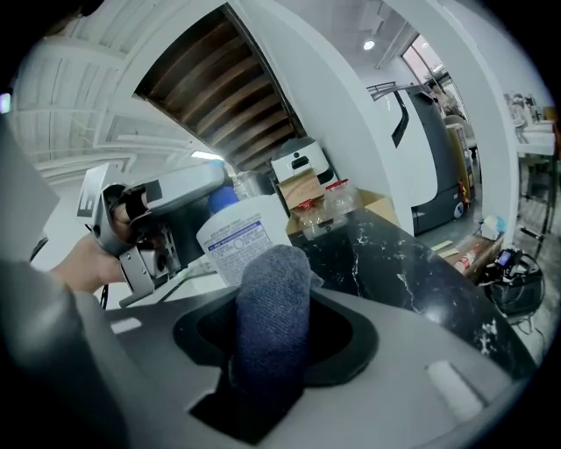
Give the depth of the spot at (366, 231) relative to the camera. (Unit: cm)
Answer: Around 24 centimeters
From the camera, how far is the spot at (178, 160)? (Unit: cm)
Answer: Around 232 centimeters
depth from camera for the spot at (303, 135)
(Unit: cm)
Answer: Around 194 centimeters
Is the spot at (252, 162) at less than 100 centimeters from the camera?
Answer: No
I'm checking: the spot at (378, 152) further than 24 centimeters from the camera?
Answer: Yes
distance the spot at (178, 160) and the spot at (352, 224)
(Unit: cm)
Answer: Around 336 centimeters
